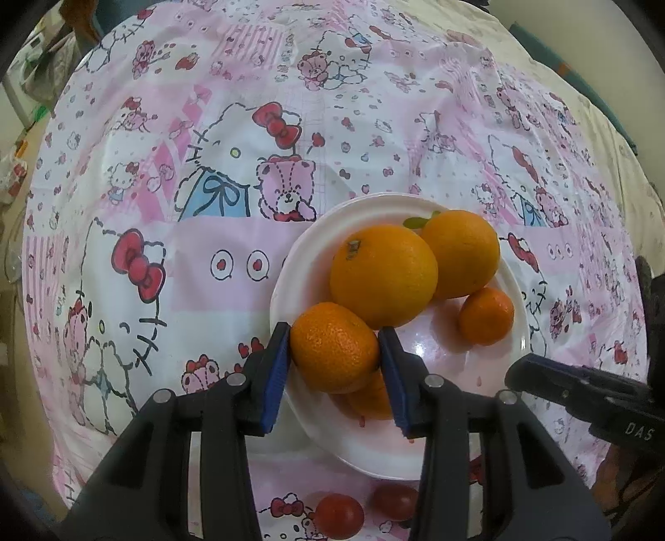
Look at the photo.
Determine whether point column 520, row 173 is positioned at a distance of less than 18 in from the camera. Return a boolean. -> true
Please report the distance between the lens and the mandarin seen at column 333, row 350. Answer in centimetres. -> 9.9 cm
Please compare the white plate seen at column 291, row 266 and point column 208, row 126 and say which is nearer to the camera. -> the white plate seen at column 291, row 266
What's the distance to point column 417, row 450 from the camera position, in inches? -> 4.8 in
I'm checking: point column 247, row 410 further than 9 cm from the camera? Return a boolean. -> false
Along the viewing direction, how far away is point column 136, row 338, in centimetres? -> 10.9 cm
